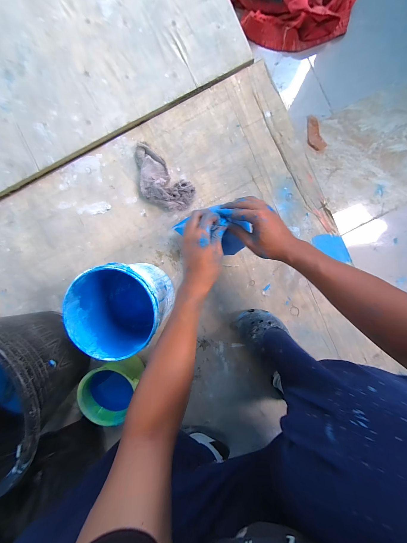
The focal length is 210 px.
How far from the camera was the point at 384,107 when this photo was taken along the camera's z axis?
58.0 centimetres

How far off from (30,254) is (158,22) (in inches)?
25.69

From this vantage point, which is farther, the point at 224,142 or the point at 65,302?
the point at 224,142

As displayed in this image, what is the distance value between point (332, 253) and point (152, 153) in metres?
0.52

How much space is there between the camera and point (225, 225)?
0.39 metres

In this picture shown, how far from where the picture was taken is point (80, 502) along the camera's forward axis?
278 mm

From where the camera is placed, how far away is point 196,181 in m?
0.54

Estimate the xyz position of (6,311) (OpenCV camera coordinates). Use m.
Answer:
(-0.541, 0.110, 0.579)

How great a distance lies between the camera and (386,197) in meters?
0.60

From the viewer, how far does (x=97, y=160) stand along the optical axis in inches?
21.33

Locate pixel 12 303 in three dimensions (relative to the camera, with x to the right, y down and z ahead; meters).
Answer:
(-0.524, 0.088, 0.576)

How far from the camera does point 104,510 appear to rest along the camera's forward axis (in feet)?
0.76

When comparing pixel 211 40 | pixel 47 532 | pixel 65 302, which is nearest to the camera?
pixel 47 532

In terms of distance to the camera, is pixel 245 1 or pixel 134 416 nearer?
pixel 134 416

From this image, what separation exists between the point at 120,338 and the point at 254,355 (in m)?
0.33

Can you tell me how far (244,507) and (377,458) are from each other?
0.26 metres

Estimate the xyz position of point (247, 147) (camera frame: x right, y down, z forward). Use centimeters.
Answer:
(10.9, -30.9, 52.6)

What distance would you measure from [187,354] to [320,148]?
648mm

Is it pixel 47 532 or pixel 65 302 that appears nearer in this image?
pixel 47 532

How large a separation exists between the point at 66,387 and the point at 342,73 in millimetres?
1082

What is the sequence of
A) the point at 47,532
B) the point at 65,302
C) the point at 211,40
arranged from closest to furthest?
the point at 47,532, the point at 65,302, the point at 211,40

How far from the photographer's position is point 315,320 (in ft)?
1.85

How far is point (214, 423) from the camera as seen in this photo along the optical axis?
0.60 m
